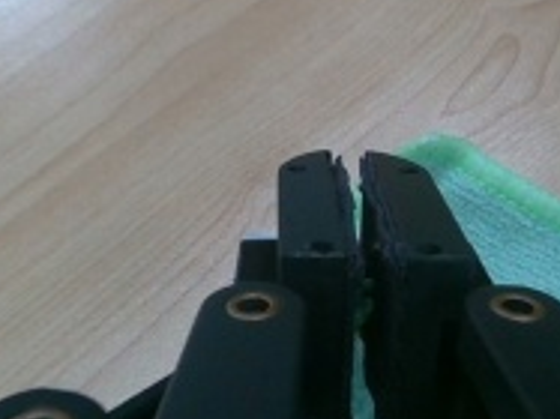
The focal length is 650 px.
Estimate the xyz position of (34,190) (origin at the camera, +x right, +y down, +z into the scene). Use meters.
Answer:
(-0.061, -0.005, 0.164)

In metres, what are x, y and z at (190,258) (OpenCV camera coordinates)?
(-0.021, 0.012, 0.155)

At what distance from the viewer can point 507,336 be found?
0.073 meters

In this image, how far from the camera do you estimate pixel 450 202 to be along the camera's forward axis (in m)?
0.158

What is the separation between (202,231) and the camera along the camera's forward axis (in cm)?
15.9

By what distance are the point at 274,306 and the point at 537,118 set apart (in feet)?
0.402

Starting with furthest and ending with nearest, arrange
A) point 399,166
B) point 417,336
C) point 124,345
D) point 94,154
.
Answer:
point 94,154, point 124,345, point 399,166, point 417,336

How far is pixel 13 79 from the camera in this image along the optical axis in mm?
180

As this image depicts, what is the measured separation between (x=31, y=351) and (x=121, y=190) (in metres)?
0.044

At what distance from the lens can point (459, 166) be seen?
0.162 m

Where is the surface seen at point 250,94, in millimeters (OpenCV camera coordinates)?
(-8, -31, 177)

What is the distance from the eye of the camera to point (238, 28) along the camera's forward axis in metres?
0.187

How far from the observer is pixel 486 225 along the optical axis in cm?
15.4

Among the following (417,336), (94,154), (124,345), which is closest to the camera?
(417,336)

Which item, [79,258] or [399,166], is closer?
[399,166]

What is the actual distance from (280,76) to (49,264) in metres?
0.078

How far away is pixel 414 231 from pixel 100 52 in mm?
125

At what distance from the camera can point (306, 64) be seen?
18.1 cm

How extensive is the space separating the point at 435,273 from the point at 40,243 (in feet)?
0.350

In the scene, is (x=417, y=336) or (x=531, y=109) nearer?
(x=417, y=336)

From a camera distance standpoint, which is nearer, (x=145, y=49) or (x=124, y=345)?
(x=124, y=345)

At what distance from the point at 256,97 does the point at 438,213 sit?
90mm

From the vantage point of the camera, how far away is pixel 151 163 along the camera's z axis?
167 millimetres
